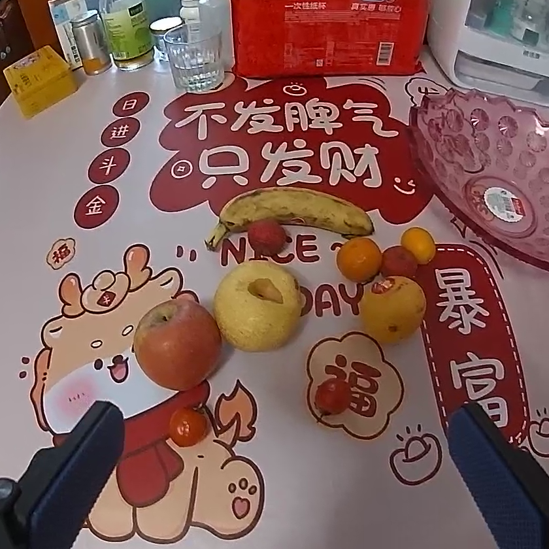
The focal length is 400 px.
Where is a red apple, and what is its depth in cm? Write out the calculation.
Location: (176, 344)
Edge pixels: (155, 306), (201, 382)
Span in the image = √((201 - 155)² + (382 - 306)²) = 89 px
True span ≈ 6.7 cm
Distance = focal length · true span / span in the image = 400 · 6.7 / 89 = 30.1 cm
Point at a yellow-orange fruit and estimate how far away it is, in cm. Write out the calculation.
Location: (391, 308)
Edge pixels: (359, 313), (426, 306)
Span in the image = √((426 - 359)² + (313 - 306)²) = 67 px
True span ≈ 5.4 cm
Distance = focal length · true span / span in the image = 400 · 5.4 / 67 = 32.2 cm
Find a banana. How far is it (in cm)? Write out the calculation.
Location: (295, 211)
Edge pixels: (218, 220), (360, 208)
Span in the image = √((360 - 218)² + (220 - 208)²) = 143 px
True span ≈ 13.5 cm
Distance = focal length · true span / span in the image = 400 · 13.5 / 143 = 37.8 cm
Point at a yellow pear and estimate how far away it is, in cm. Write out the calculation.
Location: (259, 308)
Edge pixels: (247, 261), (269, 350)
Span in the image = √((269 - 247)² + (350 - 261)²) = 92 px
True span ≈ 6.9 cm
Distance = focal length · true span / span in the image = 400 · 6.9 / 92 = 30.0 cm
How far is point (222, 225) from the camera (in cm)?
37.3
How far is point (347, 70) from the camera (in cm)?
52.5
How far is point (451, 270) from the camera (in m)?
0.373
